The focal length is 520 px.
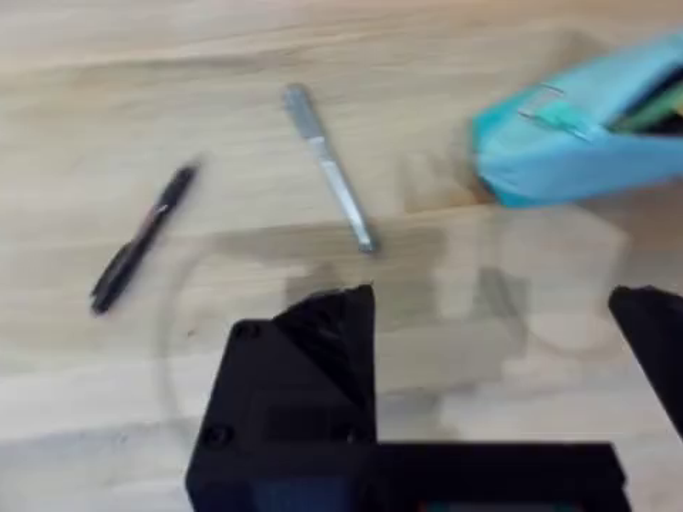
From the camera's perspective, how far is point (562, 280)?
1.344 feet

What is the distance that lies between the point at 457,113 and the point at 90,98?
0.925ft

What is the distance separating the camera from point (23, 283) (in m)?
0.400

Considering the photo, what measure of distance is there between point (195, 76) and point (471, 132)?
22.0 cm

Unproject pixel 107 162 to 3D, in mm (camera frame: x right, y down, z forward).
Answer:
(-175, -70, 405)

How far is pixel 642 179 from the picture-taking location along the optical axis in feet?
1.192

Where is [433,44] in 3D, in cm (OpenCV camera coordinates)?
(7.4, -16.9, 41.4)

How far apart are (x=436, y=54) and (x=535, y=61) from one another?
83 millimetres

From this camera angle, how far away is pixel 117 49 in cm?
40.8

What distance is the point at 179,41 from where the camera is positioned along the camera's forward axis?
40.9cm

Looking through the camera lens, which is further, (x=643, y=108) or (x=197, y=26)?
(x=197, y=26)

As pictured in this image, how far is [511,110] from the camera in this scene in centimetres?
38.4

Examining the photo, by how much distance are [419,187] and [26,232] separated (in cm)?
29.7

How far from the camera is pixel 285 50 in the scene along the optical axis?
411mm

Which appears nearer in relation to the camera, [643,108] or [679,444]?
[643,108]

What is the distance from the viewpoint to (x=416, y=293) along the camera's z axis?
40.7cm

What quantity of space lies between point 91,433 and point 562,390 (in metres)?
0.364

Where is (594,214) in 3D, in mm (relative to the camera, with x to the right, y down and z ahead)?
(207, -34, 412)

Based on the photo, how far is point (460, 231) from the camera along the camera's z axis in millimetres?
409

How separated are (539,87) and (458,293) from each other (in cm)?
16.8
